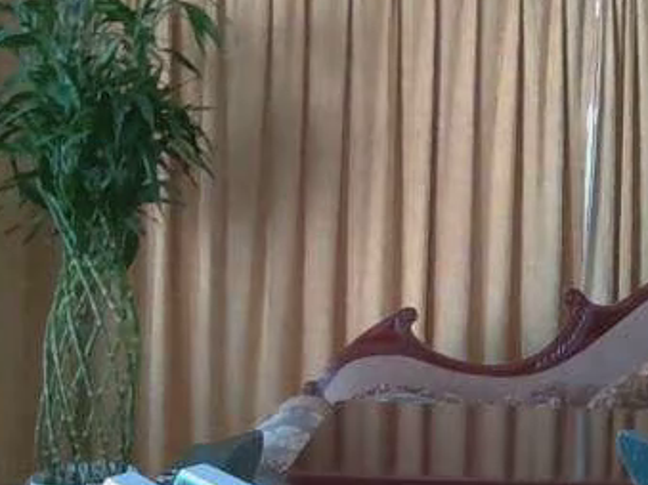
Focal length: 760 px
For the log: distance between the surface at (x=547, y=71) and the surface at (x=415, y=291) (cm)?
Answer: Straight line: 104.2 cm.
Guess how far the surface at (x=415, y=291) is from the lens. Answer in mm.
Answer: Maybe 3061 mm.
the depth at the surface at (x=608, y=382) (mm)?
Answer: Estimated at 2334 mm.
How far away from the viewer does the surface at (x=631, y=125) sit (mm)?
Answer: I'd estimate 2981 mm.
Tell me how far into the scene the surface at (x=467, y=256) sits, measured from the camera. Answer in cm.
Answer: 303.5 cm from the camera.
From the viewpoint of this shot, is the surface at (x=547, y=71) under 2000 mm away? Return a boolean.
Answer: false
